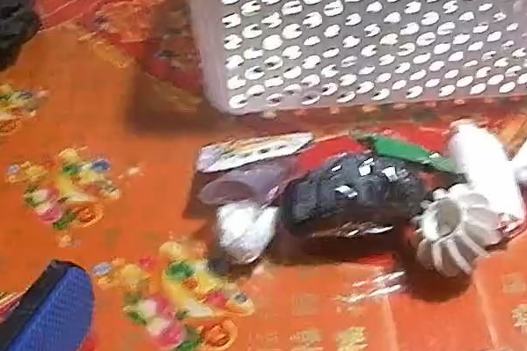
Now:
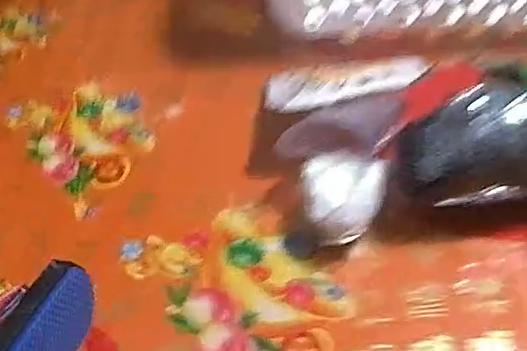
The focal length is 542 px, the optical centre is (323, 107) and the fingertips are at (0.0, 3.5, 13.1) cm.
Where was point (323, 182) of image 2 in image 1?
[230, 221]
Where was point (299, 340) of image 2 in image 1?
[214, 328]
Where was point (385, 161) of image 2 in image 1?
[276, 207]
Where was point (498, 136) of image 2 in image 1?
[349, 189]
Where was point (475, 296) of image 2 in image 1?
[341, 302]
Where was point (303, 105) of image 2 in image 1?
[220, 167]
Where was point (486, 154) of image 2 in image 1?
[341, 201]
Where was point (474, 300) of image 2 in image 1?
[340, 305]
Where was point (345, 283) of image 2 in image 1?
[248, 291]
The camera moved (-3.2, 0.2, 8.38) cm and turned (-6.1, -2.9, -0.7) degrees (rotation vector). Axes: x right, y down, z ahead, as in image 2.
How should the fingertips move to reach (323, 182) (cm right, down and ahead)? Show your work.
Match in image 1: (230, 221)
Lens distortion: small
Without the rotation = (230, 221) rotated by (6.1, 2.9, 0.7) degrees = (258, 160)
Disparity in x = 258 - 323 = -65 px
Pixels from centre = 258 - 323 = -65 px
Depth = (focal length * move right - pixels from centre * move ahead) / disparity = (542 * (-3.2) - (-65) * 8.38) / (-65) = (-1734.4 - (-544.7)) / (-65) = -1189.7 / (-65) = 18.3 cm
Right of the camera = (x - centre x) * depth / focal length = (323 - 323) * 18.3 / 542 = 0.0 cm
Down from the camera = (y - centre y) * depth / focal length = (182 - 107) * 18.3 / 542 = 2.5 cm
From the fingertips = (right, down, depth) - fingertips = (0.0, 2.5, 18.3) - (0.0, 3.5, 13.1) = (0.0, -1.0, 5.2) cm
Is that point where the fingertips would close? no
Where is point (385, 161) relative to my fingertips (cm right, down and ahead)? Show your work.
Match in image 1: (276, 207)
Lens distortion: small
Without the rotation = (276, 207) rotated by (6.1, 2.9, 0.7) degrees = (303, 148)
Disparity in x = 303 - 385 = -82 px
Pixels from centre = 303 - 323 = -20 px
Depth = (focal length * move right - pixels from centre * move ahead) / disparity = (542 * (-3.2) - (-20) * 8.38) / (-82) = (-1734.4 - (-167.6)) / (-82) = -1566.8 / (-82) = 19.1 cm
Right of the camera = (x - centre x) * depth / focal length = (385 - 323) * 19.1 / 542 = 2.2 cm
Down from the camera = (y - centre y) * depth / focal length = (161 - 107) * 19.1 / 542 = 1.9 cm
From the fingertips = (right, down, depth) - fingertips = (2.2, 1.9, 19.1) - (0.0, 3.5, 13.1) = (2.2, -1.6, 6.0) cm
Is that point where the fingertips would close? no
